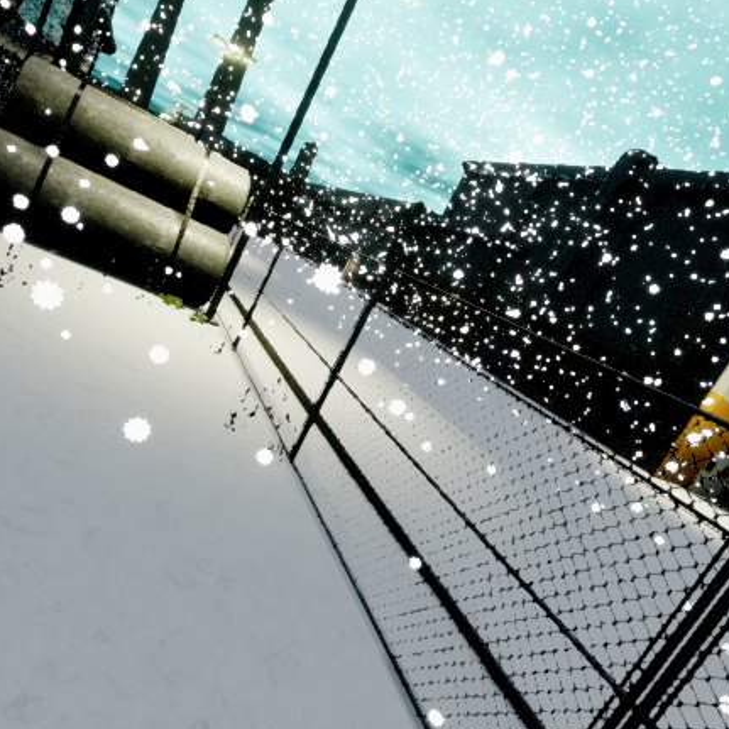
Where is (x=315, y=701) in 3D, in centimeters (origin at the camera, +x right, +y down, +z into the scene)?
(-37, 241, 383)

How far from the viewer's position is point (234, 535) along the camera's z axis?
520 cm

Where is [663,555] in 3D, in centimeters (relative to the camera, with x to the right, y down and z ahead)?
(747, 485, 1438)

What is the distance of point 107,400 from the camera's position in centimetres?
647

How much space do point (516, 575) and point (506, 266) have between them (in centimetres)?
4204

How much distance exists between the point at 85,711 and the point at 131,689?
0.30m

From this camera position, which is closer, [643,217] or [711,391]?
[711,391]

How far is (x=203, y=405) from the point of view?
311 inches

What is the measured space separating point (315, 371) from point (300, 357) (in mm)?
774

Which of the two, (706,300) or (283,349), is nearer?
(283,349)

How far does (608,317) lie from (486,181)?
2092 centimetres

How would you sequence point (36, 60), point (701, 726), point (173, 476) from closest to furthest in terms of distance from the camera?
point (173, 476) < point (701, 726) < point (36, 60)

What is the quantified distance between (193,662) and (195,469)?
2.68 metres

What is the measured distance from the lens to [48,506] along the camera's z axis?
13.8 ft

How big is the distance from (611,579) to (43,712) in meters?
9.04

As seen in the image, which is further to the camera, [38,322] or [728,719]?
[38,322]

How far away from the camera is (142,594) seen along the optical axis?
12.8 feet

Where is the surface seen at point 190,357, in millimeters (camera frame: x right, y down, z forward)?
(-3239, -118, 9693)

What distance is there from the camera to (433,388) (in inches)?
862

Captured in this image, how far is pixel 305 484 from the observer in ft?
23.0

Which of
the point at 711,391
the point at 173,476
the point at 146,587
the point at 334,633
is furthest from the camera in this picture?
the point at 711,391

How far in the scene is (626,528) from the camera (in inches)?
599

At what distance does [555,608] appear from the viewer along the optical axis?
7155mm
